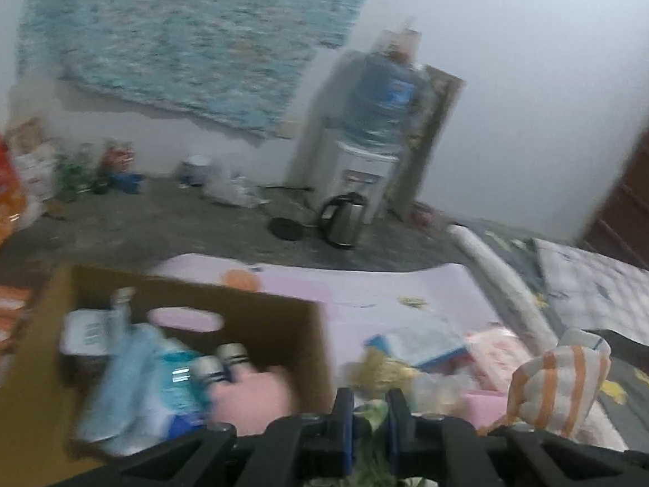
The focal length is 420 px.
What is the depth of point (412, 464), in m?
0.096
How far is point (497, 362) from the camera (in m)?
0.585
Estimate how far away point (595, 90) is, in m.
2.087
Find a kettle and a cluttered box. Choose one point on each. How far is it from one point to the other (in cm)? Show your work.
Kettle: pixel (340, 220), depth ≈ 168.9 cm
Cluttered box: pixel (101, 334), depth ≈ 35.6 cm
Gap across the image ≈ 40.5 cm
Depth gap = 168.9 - 35.6 = 133.3 cm
Straight-line distance = sqrt(gap across the image^2 + depth gap^2) = sqrt(40.5^2 + 133.3^2) = 139.3 cm
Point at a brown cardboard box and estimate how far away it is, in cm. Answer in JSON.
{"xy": [27, 450], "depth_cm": 25.5}
